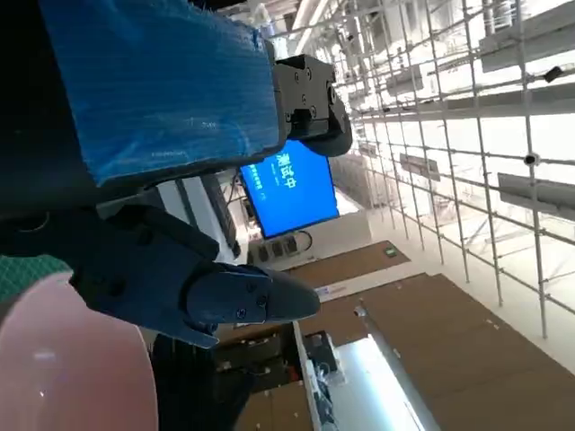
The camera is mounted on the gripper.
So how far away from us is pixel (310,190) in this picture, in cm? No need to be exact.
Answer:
147 cm.
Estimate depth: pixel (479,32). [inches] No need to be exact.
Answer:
I'd estimate 109 in.
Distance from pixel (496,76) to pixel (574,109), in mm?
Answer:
Roughly 739 mm in a straight line.
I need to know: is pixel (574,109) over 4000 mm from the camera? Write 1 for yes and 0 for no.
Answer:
0
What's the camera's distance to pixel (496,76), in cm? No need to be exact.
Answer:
Roughly 273 cm.
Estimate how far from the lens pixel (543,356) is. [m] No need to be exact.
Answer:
Approximately 2.32 m.
